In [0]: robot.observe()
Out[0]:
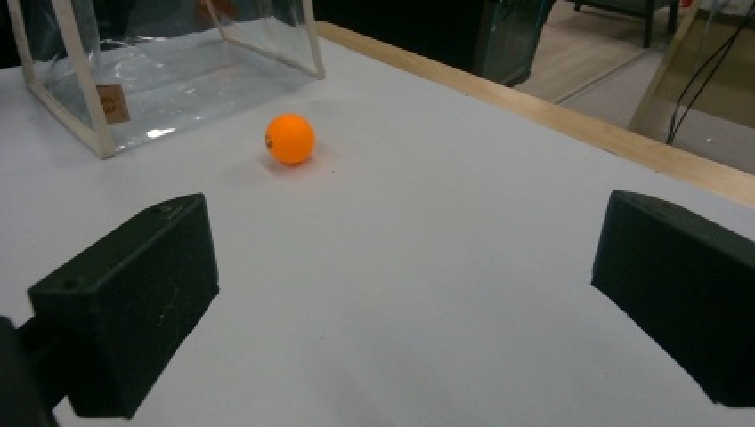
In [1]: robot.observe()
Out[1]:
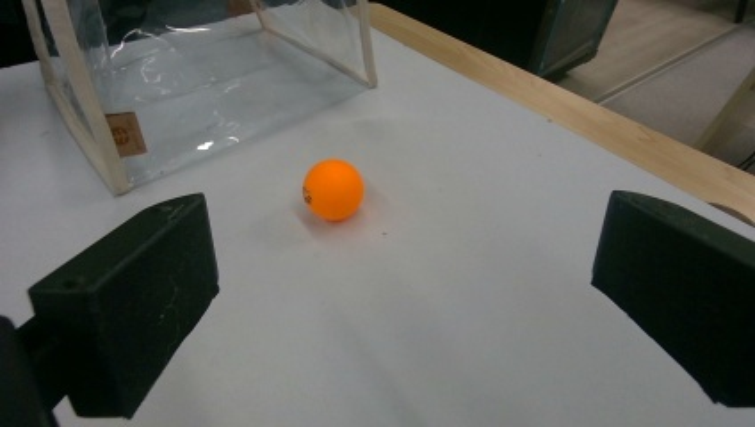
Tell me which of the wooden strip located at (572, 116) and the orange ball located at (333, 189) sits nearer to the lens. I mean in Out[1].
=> the orange ball
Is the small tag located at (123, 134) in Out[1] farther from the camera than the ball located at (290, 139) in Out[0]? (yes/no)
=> no
